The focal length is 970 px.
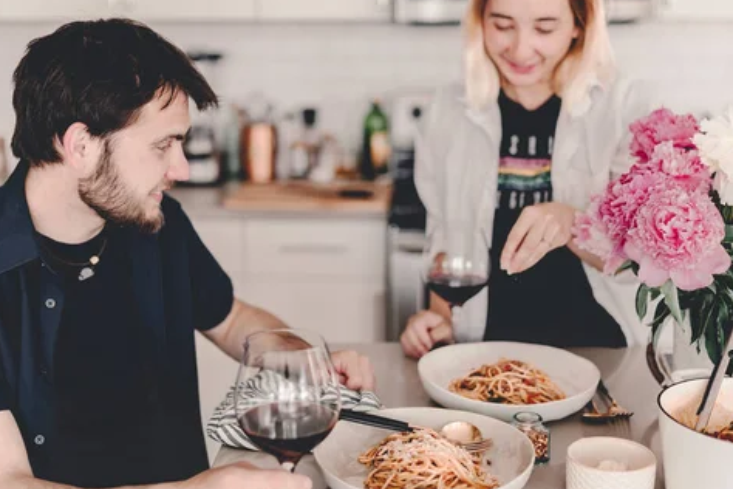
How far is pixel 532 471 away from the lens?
1.29 m

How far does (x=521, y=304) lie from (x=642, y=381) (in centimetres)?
51

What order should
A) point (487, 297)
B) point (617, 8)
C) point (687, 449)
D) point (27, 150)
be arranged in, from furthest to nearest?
1. point (617, 8)
2. point (487, 297)
3. point (27, 150)
4. point (687, 449)

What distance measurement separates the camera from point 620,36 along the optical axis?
11.8ft

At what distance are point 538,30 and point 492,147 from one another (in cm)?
31

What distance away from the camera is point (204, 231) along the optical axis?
326cm

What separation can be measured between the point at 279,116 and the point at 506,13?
1.81 meters

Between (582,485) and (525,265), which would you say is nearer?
(582,485)

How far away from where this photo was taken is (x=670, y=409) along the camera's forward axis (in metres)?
1.22

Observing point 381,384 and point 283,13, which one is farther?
point 283,13

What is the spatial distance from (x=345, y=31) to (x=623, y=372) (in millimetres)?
2340

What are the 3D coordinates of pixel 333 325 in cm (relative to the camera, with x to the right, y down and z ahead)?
(-11, 27, 329)

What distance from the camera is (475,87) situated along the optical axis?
2.24 metres

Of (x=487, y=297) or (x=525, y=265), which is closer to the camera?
(x=525, y=265)

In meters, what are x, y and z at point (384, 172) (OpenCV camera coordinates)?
(0.07, -0.27, 3.62)

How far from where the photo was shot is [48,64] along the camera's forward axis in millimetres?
1491

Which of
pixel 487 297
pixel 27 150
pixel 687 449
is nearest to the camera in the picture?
pixel 687 449

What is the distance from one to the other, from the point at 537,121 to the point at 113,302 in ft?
3.61

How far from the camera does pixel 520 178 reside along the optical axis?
2.24 metres

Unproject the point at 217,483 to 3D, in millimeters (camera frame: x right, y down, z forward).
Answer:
(-169, 271, 1110)

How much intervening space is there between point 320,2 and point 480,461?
7.80ft

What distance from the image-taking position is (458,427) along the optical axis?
4.40ft

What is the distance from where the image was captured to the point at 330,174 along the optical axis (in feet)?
11.7
